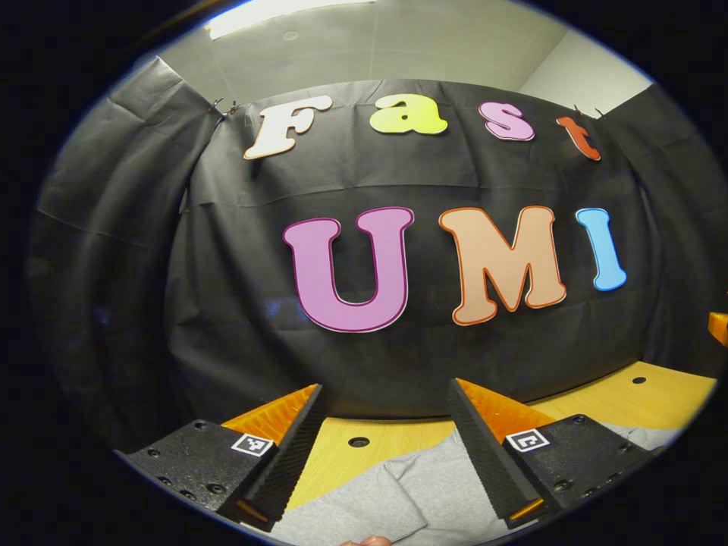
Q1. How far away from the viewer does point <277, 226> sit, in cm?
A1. That's 61 cm.

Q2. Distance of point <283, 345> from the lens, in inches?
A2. Approximately 23 in.

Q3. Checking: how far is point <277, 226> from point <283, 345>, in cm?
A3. Approximately 35 cm.

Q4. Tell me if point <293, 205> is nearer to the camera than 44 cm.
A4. No.

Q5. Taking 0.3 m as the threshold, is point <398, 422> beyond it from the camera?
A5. Yes.

